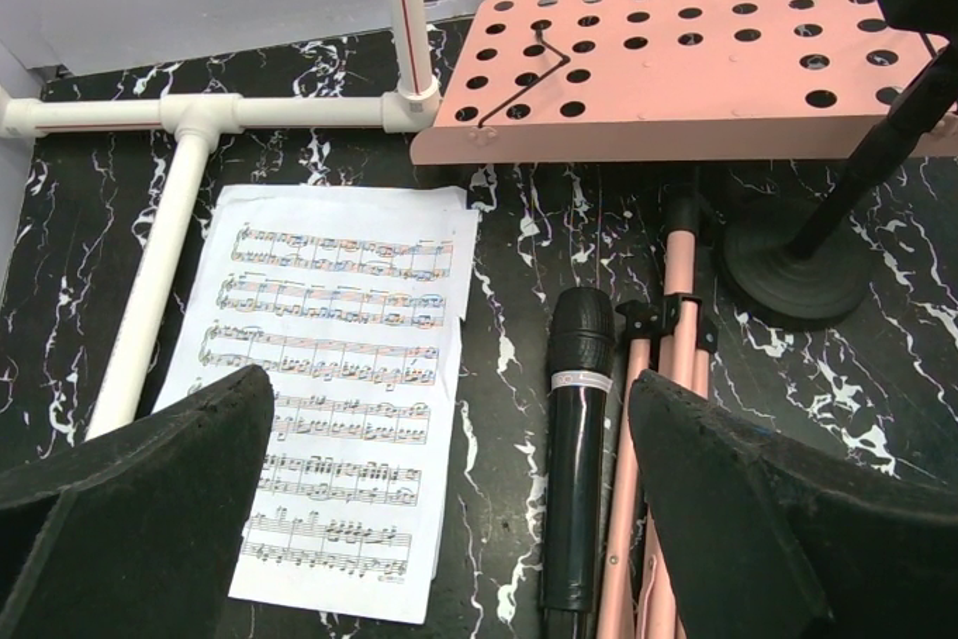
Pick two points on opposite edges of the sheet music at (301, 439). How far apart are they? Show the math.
True span ≈ 31.1 cm
Endpoints: (282, 604), (332, 188)
Span in pixels = √((332 - 282)² + (604 - 188)²) = 419 px
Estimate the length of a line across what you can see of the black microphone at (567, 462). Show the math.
True span ≈ 3.1 cm
Endpoints: (549, 461), (601, 465)
Span in pixels = √((601 - 549)² + (465 - 461)²) = 52 px
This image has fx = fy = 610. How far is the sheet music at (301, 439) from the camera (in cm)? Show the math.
Distance from the camera = focal length × true span / span in pixels = 610 × 31.1 / 419 = 45.3 cm
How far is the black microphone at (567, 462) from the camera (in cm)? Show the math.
Distance from the camera = focal length × true span / span in pixels = 610 × 3.1 / 52 = 36.4 cm
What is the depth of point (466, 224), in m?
0.482
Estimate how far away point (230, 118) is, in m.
0.519
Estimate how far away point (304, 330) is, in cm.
44.9
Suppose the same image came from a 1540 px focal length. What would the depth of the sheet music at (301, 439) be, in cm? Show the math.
Distance from the camera = focal length × true span / span in pixels = 1540 × 31.1 / 419 = 114.3 cm
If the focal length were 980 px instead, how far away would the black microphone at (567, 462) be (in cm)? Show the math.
Distance from the camera = focal length × true span / span in pixels = 980 × 3.1 / 52 = 58.4 cm
